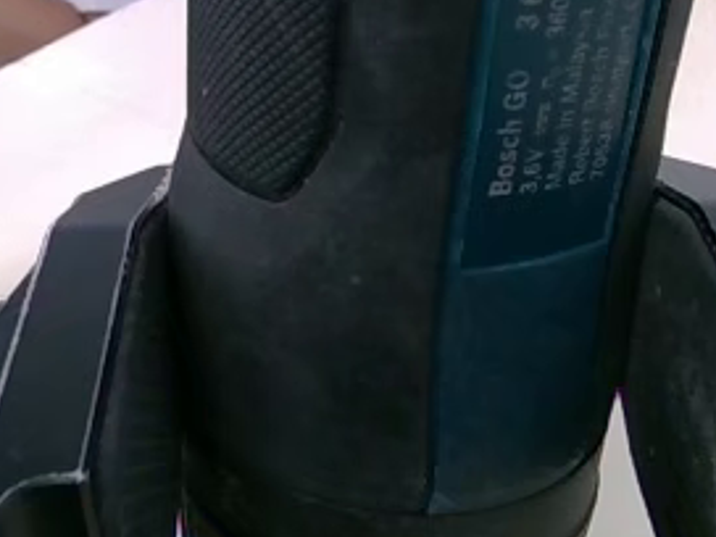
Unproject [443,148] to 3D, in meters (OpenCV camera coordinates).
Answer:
(0.005, -0.008, 0.065)

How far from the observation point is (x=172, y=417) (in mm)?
81

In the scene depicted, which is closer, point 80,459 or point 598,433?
point 80,459

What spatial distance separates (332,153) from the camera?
66mm

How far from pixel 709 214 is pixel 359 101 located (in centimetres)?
2.8

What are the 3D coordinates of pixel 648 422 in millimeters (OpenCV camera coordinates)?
(22, 12, 83)

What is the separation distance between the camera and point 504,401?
77 mm

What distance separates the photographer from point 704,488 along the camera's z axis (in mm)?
73

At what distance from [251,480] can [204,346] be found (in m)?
0.01

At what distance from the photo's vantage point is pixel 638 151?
0.07 m

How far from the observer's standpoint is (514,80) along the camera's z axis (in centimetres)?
6.4

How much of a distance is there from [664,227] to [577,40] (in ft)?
0.06

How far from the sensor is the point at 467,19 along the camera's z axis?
0.06 meters

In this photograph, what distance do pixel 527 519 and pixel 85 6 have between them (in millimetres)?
903

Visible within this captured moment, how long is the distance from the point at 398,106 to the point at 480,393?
0.02m

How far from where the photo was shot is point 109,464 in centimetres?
6.2

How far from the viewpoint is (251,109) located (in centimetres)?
6.8

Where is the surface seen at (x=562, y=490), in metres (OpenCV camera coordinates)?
(0.016, 0.017, 0.085)
